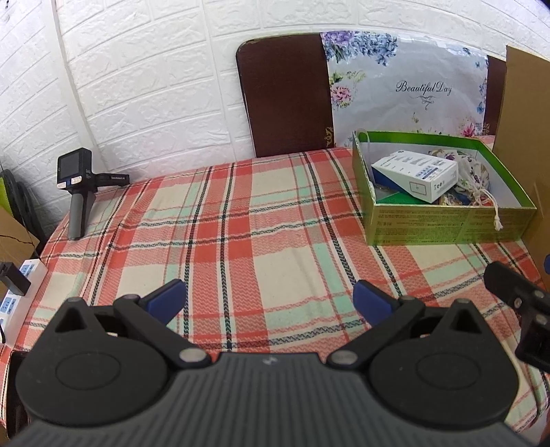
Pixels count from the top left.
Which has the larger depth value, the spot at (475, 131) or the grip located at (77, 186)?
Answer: the spot at (475, 131)
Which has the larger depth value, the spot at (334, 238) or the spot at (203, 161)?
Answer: the spot at (203, 161)
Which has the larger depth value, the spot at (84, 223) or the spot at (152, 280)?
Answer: the spot at (84, 223)
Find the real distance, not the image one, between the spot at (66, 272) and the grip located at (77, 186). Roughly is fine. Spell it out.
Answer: seventeen centimetres
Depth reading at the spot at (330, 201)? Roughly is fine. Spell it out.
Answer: thirty-eight centimetres
